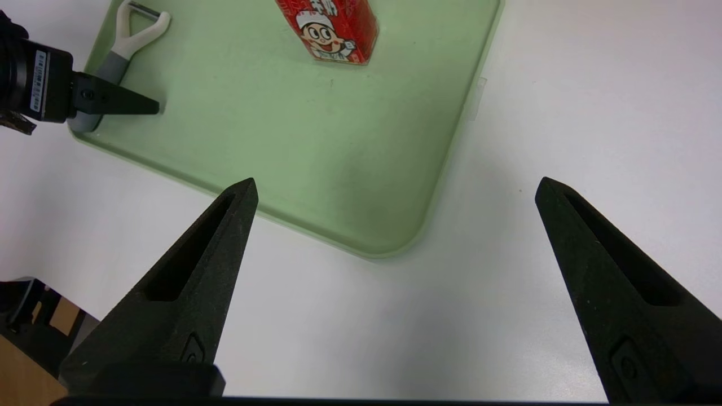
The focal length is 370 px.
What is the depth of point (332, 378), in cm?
24.8
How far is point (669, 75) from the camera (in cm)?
21.6
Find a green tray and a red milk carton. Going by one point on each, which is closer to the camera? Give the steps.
Green tray: pixel (337, 130), depth: about 28.0 cm
Red milk carton: pixel (334, 26), depth: about 24.4 cm
Comparison: 24.4 < 28.0
Closer to the camera: red milk carton
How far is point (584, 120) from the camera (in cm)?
22.6
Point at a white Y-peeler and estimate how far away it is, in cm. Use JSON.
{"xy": [128, 43], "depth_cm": 35.6}
